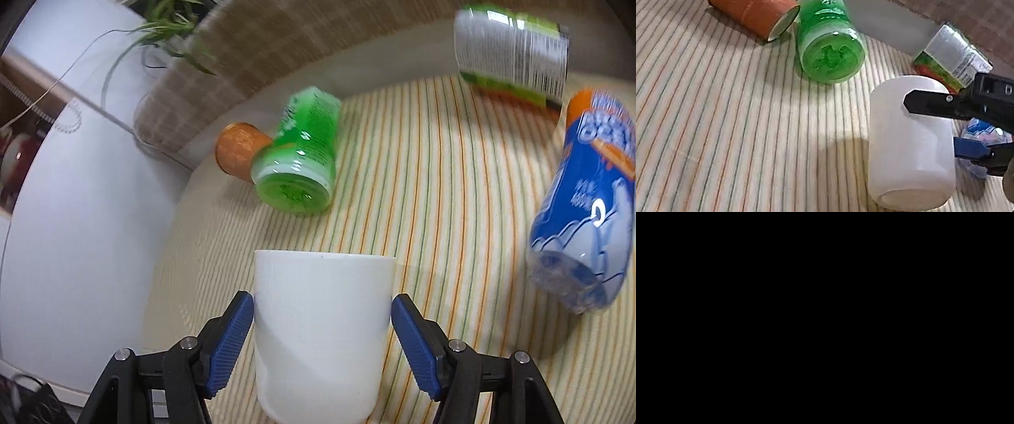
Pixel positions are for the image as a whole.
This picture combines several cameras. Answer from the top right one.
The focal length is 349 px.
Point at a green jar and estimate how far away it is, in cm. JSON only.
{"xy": [830, 37], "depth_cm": 32.3}
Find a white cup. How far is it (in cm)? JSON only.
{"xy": [910, 148], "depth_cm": 25.3}
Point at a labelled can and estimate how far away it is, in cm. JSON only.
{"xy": [953, 54], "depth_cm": 44.8}
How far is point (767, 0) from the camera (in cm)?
33.2
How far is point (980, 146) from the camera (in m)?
0.30
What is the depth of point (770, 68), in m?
0.34
